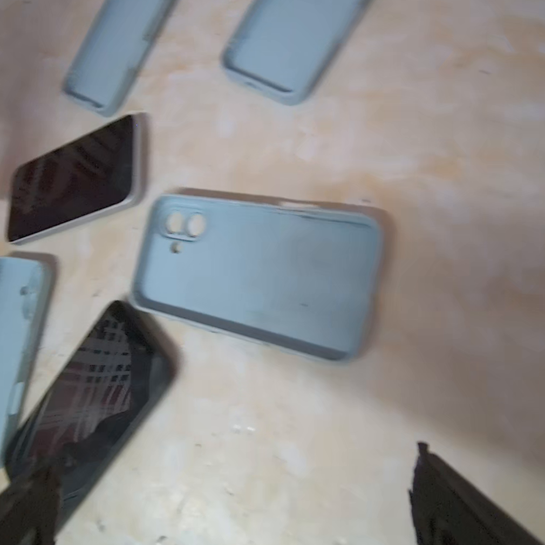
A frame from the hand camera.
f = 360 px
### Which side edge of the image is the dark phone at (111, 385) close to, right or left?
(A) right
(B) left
B

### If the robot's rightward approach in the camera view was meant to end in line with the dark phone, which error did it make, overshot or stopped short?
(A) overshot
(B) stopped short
A

